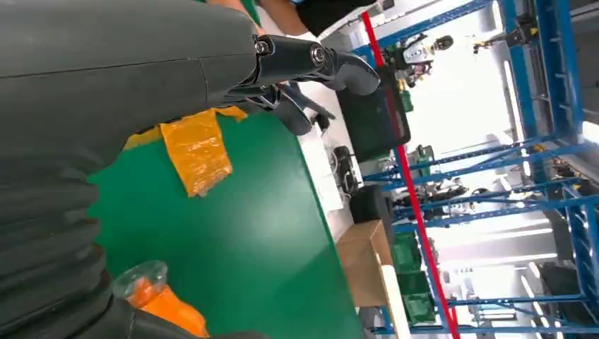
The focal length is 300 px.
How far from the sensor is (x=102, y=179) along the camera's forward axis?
0.33 meters

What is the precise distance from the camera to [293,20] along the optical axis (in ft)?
2.88
